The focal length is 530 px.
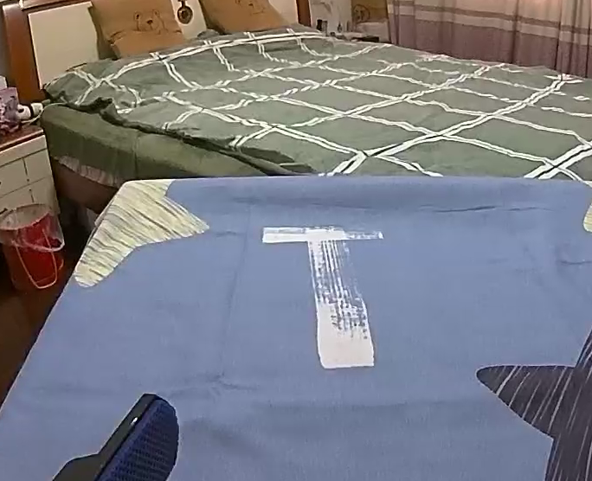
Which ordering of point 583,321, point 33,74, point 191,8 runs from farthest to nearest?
point 191,8, point 33,74, point 583,321

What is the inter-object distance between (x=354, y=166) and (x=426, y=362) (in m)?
0.83

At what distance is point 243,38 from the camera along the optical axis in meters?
2.53

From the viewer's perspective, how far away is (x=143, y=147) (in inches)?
62.04

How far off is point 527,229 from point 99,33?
2293 mm

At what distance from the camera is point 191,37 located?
2.62 m

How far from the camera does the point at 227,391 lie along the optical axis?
351 millimetres

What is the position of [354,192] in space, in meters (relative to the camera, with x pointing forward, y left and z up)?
(0.583, -0.064, 0.053)

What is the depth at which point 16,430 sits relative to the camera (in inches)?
12.57

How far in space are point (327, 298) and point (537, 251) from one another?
0.22 meters

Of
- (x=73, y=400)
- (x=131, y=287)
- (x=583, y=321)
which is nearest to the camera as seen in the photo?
(x=73, y=400)

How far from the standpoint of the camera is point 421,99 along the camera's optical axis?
1772 mm

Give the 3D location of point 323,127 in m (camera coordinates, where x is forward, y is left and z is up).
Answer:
(1.476, -0.072, 0.317)

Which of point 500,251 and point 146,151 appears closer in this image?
point 500,251

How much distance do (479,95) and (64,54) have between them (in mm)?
1814

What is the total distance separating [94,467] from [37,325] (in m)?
1.80

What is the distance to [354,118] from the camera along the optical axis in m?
1.53

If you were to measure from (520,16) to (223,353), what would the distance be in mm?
3253

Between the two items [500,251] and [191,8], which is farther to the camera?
[191,8]

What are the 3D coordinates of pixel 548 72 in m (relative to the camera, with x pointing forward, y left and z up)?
(2.209, -1.157, 0.808)

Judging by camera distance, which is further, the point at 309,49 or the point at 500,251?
the point at 309,49

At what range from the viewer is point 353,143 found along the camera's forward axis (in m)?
1.33

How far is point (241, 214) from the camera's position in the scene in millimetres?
569
